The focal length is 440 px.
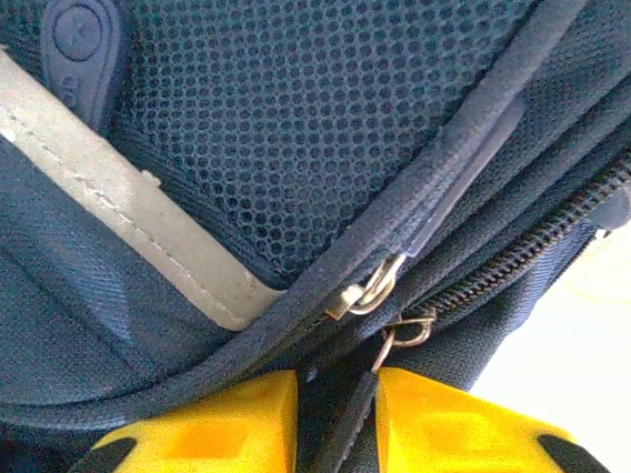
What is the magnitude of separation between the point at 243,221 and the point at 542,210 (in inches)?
2.34

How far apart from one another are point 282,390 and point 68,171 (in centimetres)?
5.3

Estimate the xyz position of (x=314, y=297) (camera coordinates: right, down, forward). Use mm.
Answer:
(0, 10, 70)

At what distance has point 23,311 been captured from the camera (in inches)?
3.29

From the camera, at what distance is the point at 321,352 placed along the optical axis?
3.43 inches

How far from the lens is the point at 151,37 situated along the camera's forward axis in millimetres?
76

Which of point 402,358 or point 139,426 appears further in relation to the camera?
point 402,358

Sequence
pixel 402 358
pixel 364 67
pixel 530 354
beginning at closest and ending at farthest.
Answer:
pixel 364 67 < pixel 402 358 < pixel 530 354

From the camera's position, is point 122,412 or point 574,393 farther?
point 574,393

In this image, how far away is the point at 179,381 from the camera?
74mm

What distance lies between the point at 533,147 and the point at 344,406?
61 millimetres

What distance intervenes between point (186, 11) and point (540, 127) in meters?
0.066

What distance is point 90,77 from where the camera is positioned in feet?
0.238

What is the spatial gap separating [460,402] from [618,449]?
18.8 centimetres

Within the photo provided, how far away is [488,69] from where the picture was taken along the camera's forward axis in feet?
0.209

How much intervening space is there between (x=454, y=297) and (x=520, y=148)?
0.106 feet

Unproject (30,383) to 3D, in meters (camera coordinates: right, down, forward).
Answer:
(-0.055, 0.028, 0.083)

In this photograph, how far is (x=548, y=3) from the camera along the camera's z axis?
0.060m

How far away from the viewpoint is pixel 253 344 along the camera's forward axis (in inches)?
2.84

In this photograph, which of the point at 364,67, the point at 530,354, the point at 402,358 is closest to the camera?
the point at 364,67

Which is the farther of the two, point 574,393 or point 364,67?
point 574,393

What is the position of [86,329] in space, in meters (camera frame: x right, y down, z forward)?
(-0.043, 0.018, 0.082)

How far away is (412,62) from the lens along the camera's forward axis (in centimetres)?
6.6
